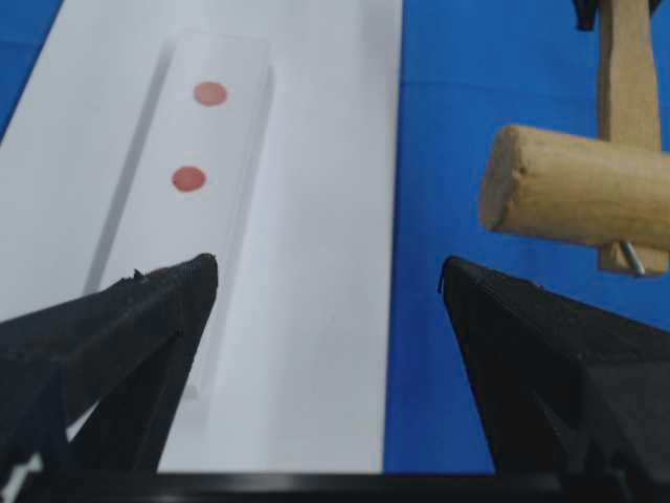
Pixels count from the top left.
At what distance from the camera does the point at (383, 248) appear (inches)?
Answer:
14.0 in
If I drew a straight line from the point at (25, 195) to the point at (504, 27), how long would it be (inches)?
Answer:
12.8 in
So how far away from us is the point at (25, 195) in this picture (inches)?
Answer:
14.0 in
Is the gap between the camera and the point at (131, 24) smaller than 10 in? (Y/N)
Answer:
N
What depth would a depth sensor at the camera report for the point at (446, 466) (inches)?
Answer:
11.7 in
Please identify which of the point at (504, 27) and the point at (332, 226) is nearest the camera.
Answer:
the point at (332, 226)
What's the camera's distance to the point at (53, 432) (inches)?
Answer:
3.6 in
